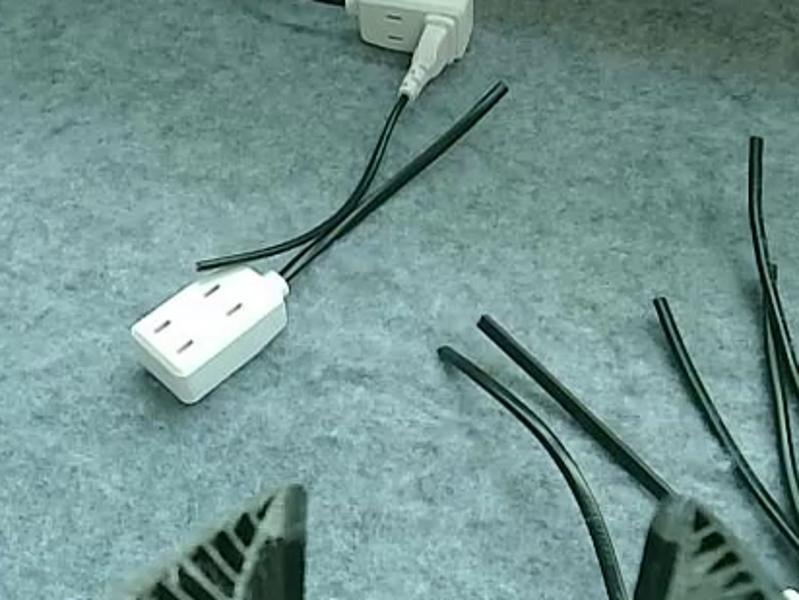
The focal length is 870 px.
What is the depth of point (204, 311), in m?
0.30
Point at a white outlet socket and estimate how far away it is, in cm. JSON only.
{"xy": [212, 331], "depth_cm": 29.7}
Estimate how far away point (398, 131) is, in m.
0.37
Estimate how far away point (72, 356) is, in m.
0.32
